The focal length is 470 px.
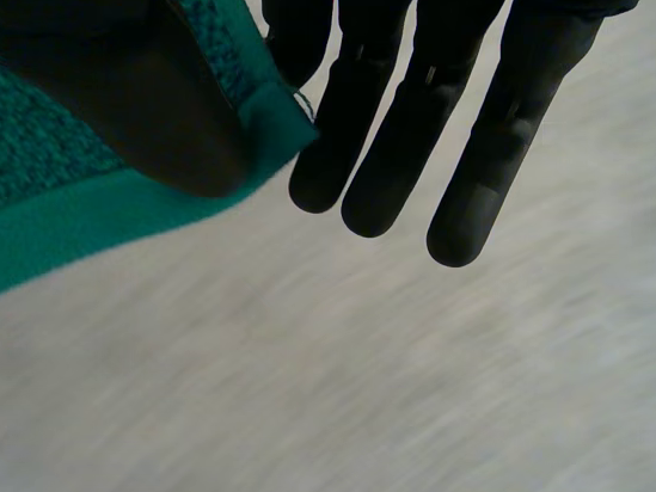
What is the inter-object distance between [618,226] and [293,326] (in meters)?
0.516

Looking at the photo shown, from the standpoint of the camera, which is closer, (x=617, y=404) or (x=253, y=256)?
(x=253, y=256)

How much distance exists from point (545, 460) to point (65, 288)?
0.693 m

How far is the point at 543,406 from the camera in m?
0.692

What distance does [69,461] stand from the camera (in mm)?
507

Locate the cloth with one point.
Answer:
[40,219]

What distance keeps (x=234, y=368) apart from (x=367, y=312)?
178 mm

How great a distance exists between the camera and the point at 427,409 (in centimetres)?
63.5

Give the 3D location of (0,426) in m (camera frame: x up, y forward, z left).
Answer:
(-0.195, 0.485, 0.351)

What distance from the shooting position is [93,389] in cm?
51.0

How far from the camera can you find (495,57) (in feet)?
2.110

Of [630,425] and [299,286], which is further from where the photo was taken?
[630,425]

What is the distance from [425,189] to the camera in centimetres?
61.8

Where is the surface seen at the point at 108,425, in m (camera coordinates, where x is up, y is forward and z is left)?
(-0.203, 0.516, 0.248)

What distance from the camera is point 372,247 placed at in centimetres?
59.8

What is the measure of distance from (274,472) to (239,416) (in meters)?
0.088

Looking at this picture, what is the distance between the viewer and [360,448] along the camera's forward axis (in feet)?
1.997
